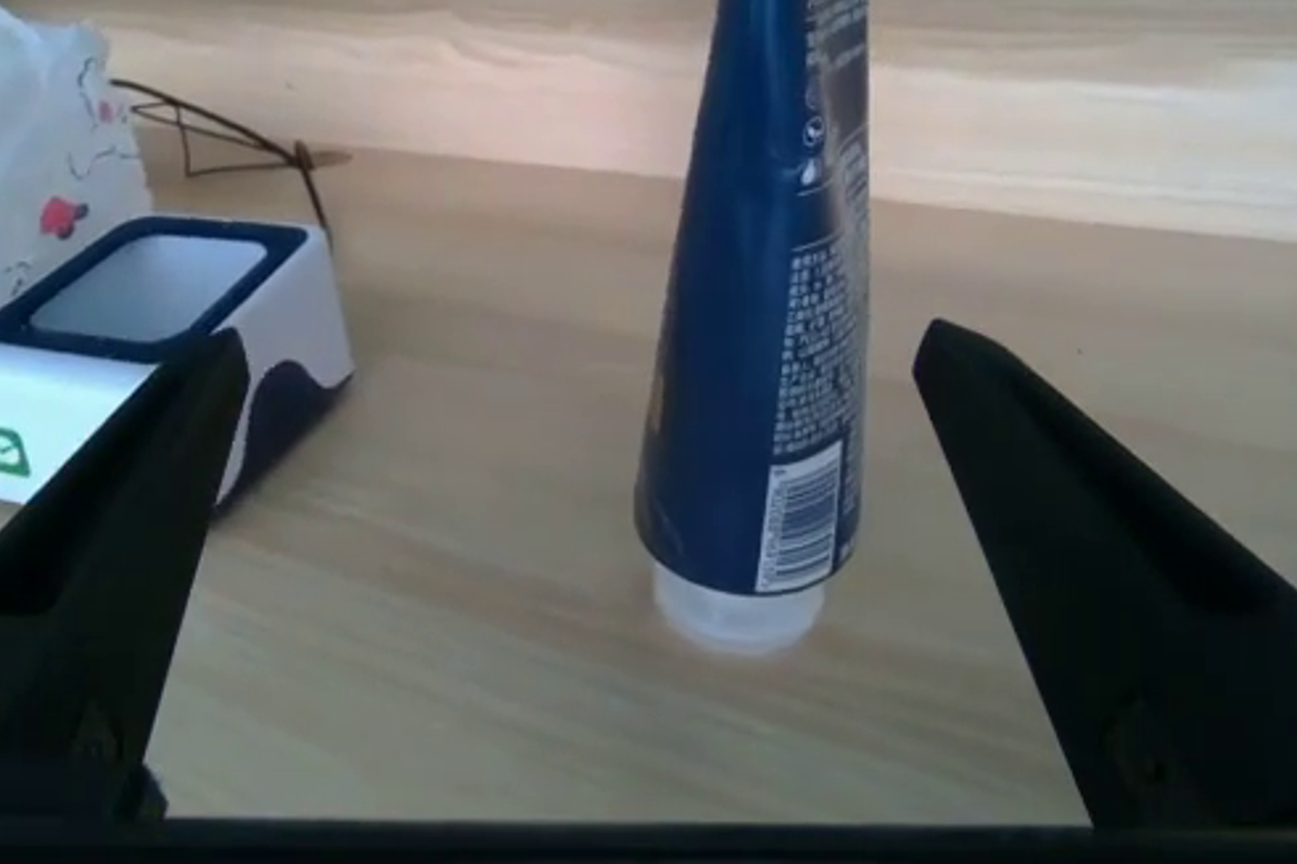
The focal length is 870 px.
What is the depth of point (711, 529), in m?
0.201
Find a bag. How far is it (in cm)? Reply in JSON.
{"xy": [27, 167], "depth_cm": 42.6}
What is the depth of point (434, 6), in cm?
59.8
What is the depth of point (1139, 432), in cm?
31.6
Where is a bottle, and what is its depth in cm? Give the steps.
Pixel: (748, 492)
Edges: (668, 277), (866, 286)
Size in the image = √((866 − 668)² + (286 − 277)²) = 198 px
Real size ≈ 4.0 cm
Depth = focal length × real size / size in the image = 870 × 4.0 / 198 = 17.6 cm
